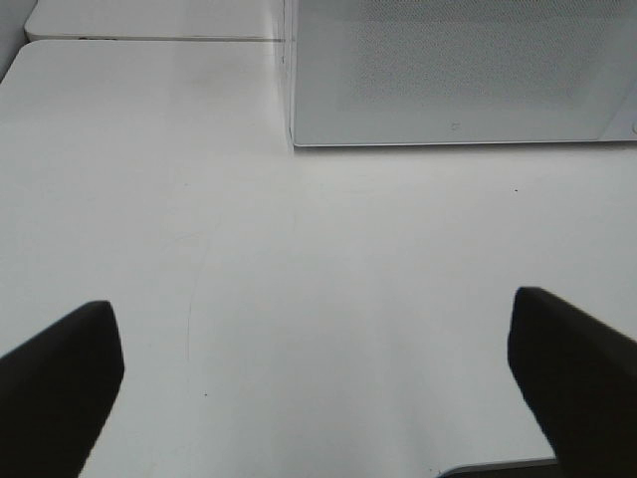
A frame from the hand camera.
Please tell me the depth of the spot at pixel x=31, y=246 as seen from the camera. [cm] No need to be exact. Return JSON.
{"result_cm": 45}
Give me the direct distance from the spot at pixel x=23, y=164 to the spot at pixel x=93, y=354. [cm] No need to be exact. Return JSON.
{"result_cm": 48}
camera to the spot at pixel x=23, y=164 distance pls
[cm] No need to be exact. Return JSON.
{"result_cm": 51}
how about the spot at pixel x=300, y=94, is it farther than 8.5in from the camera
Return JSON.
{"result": true}
